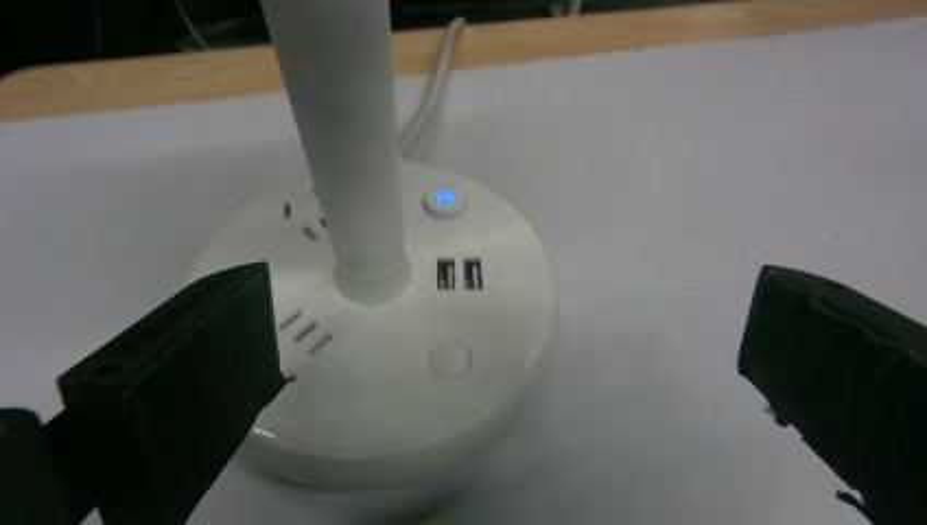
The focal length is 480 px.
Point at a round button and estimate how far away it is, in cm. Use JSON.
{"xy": [449, 355], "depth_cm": 13.4}
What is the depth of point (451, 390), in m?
0.128
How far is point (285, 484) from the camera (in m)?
0.137
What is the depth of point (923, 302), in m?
0.193
